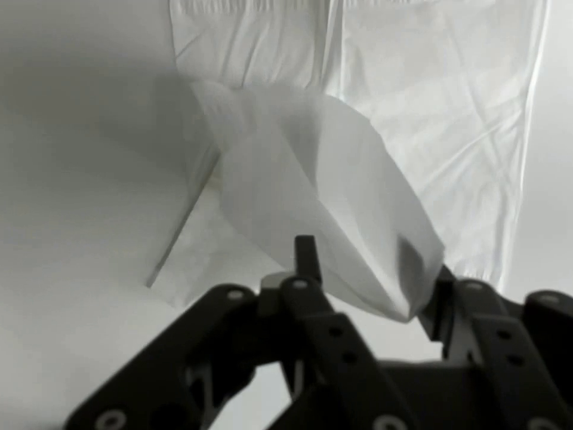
1. Camera-wise, the spot at pixel column 108, row 372 or the spot at pixel column 551, row 147, which is closer?
the spot at pixel column 551, row 147
2. Camera-wise, the spot at pixel column 286, row 102 or the spot at pixel column 31, row 215, which is closer?
the spot at pixel column 286, row 102
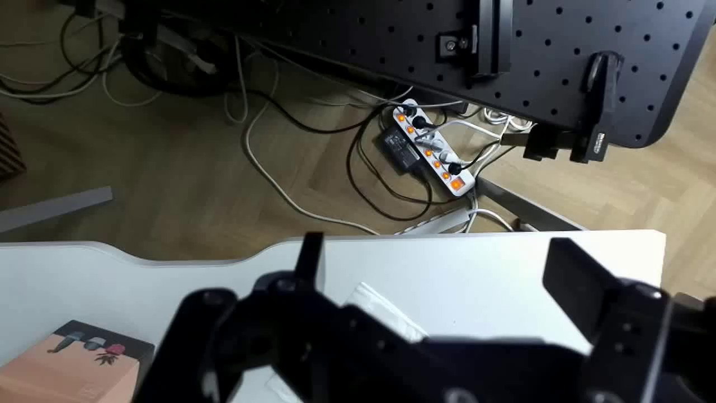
3. Camera-wise, the spot at pixel column 36, row 314 or the spot at pixel column 199, row 384, which is closer?
the spot at pixel column 199, row 384
4. Camera-wise, the spot at pixel column 433, row 111 or the spot at pixel column 477, row 334, which is closer?
the spot at pixel column 477, row 334
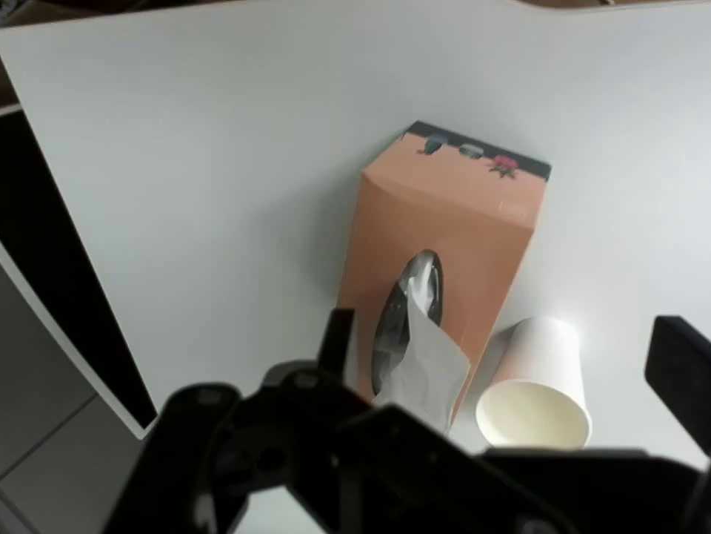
5. Camera-wise, the spot at pixel column 284, row 274 or the spot at pixel column 536, row 308, which is closer?
the spot at pixel column 536, row 308
6. Camera-wise, the spot at pixel column 663, row 229 or the spot at pixel column 98, row 193, which is closer?
the spot at pixel column 663, row 229
